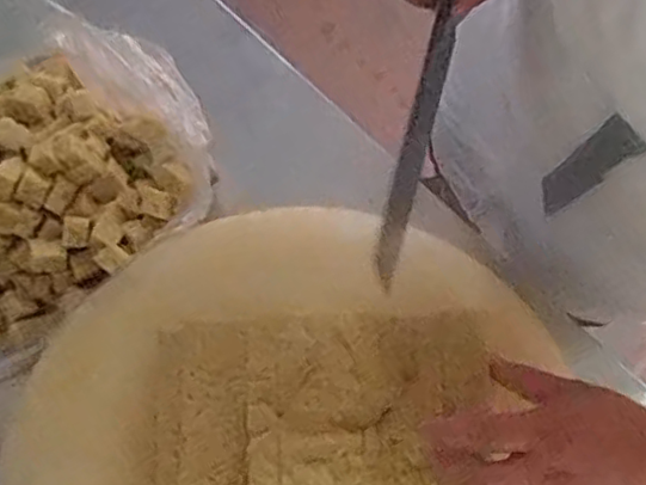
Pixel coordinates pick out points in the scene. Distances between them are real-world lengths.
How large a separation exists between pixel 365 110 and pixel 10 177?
3.353ft

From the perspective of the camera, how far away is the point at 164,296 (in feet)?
1.951

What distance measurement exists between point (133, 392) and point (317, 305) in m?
0.165

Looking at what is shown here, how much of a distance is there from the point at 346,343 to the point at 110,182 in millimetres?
257

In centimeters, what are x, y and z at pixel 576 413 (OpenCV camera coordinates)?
(16.4, 11.1, 44.5)

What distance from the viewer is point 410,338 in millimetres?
526

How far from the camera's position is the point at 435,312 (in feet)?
1.747

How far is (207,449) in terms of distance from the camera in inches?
21.15

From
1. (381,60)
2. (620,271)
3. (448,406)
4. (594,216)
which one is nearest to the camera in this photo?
(448,406)

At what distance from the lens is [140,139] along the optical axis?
2.203 feet

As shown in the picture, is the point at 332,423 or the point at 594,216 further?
the point at 594,216

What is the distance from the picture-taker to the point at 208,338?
569mm

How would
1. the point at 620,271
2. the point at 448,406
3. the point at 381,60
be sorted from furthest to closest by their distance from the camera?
the point at 381,60 > the point at 620,271 > the point at 448,406

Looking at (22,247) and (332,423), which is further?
(22,247)

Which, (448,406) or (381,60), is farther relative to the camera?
(381,60)

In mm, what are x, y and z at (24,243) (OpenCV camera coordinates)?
(-244, 3, 629)

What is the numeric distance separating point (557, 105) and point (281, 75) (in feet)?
1.010

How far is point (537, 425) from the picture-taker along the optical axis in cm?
44.5

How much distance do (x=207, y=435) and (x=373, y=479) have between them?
0.129 meters

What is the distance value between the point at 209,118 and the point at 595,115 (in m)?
0.386

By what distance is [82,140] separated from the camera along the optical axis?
638mm

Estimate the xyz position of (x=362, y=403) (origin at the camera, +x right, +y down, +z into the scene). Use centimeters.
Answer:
(3.0, 11.8, 52.1)

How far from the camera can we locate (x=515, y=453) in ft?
1.452
